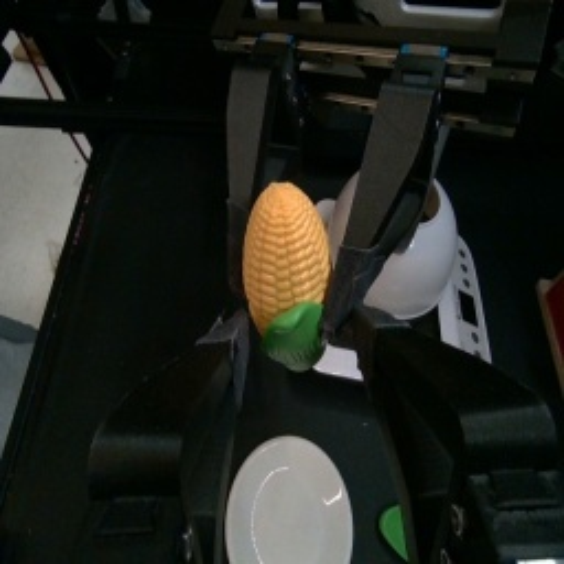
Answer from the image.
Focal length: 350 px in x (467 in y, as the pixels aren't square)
(1) The white plate at (287, 503) or the cob at (287, 256): which one is farther away from the camera?
A: the cob B: the white plate
Solution: B
(2) In terms of depth, which comes first from the camera: pixel (166, 258) or pixel (485, 404)?
A: pixel (166, 258) B: pixel (485, 404)
Solution: B
(3) Tell me how far into the scene pixel (360, 446) sits, measured from the camera.
A: 6.6 cm B: 29.7 cm C: 14.0 cm D: 3.1 cm
Solution: B
(4) What is the distance between the camera and pixel (150, 289)?
A: 35.5 cm B: 56.4 cm C: 89.4 cm
Solution: A
(5) How much distance separates the camera from pixel (335, 527)?
A: 13.8 cm B: 26.6 cm C: 7.2 cm
Solution: B
(6) which is deeper pixel (532, 426) or pixel (355, 155)
A: pixel (532, 426) B: pixel (355, 155)
Solution: B
